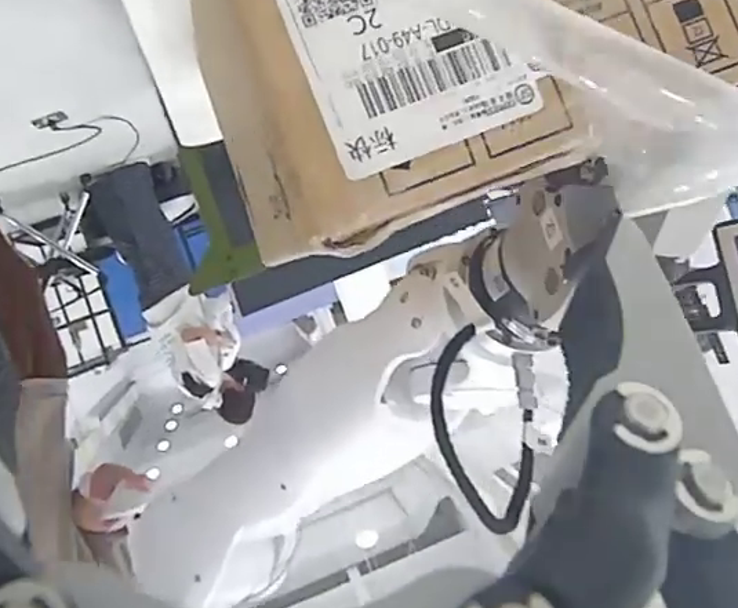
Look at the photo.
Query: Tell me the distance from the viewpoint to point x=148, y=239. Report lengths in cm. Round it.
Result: 342 cm
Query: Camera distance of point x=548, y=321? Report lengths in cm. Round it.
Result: 33 cm
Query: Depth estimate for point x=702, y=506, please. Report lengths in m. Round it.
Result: 0.08 m
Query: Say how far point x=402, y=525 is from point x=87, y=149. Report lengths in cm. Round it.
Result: 529 cm
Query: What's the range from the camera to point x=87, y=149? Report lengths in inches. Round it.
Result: 111 in
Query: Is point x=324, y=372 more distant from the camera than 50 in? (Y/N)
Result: N
